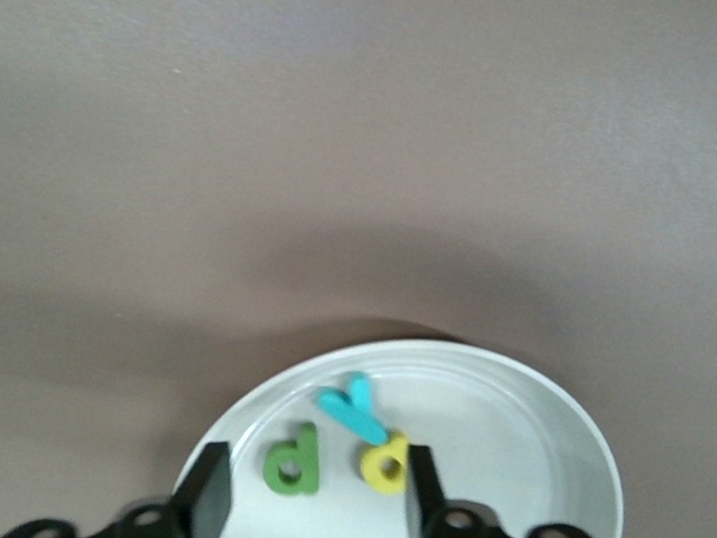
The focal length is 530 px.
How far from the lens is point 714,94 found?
0.689ft

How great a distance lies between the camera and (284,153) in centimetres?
20.3

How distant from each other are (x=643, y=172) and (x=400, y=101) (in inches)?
4.11

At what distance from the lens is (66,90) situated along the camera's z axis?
19.1 centimetres

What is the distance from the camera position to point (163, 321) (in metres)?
0.216

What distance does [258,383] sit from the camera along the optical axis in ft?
0.744

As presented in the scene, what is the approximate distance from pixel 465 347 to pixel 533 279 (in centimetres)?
4.5

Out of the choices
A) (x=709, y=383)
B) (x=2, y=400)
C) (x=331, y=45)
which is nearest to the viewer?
(x=331, y=45)

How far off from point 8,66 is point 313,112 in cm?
10.9

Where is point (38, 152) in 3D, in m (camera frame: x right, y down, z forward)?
(-0.119, -0.044, 0.196)

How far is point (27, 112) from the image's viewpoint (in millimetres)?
192

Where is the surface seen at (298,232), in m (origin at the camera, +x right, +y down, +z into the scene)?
(-0.024, -0.014, 0.211)

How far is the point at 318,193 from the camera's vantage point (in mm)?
208

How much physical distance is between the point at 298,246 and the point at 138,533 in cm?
12.4

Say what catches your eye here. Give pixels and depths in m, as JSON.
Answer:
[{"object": "beige plate", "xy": [571, 429], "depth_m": 0.224}]

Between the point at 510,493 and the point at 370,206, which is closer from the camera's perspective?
the point at 370,206

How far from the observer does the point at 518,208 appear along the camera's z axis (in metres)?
0.216

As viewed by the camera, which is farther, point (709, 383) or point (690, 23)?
point (709, 383)
